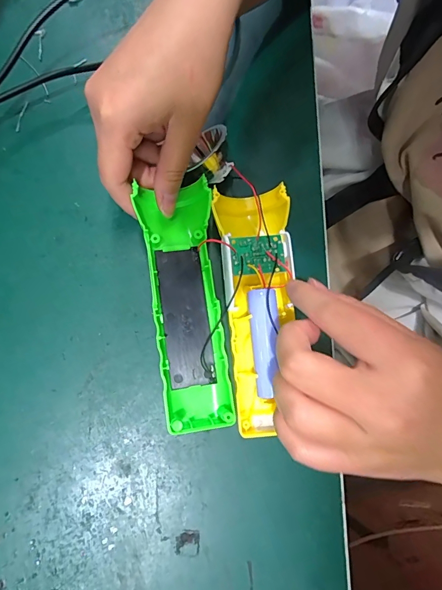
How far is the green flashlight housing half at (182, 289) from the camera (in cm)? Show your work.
Edges: (180, 189), (206, 430)
True span ≈ 16.1 cm
Span in pixels = sqrt((206 - 180)^2 + (430 - 189)^2) = 242 px
Focal length ≈ 350 px
Distance = focal length * true span / span in pixels = 350 * 16.1 / 242 = 23.3 cm
